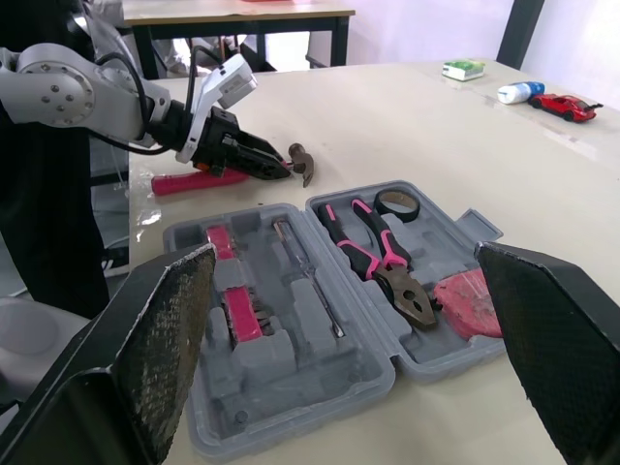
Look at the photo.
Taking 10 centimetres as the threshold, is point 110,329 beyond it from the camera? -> no
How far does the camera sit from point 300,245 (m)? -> 0.322
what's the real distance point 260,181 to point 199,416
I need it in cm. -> 27.5
